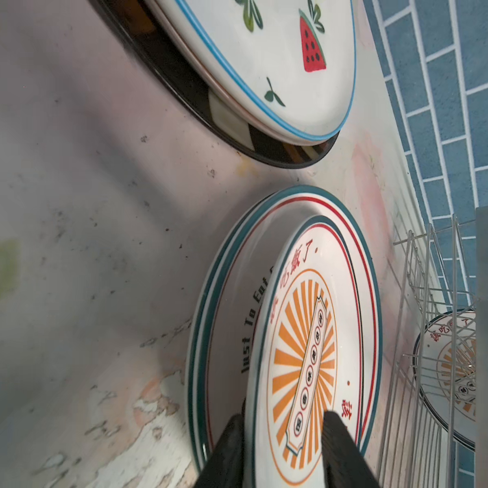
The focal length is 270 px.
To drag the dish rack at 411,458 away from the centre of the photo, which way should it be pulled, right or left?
Right.

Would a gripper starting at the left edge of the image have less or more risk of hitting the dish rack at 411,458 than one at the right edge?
Less.

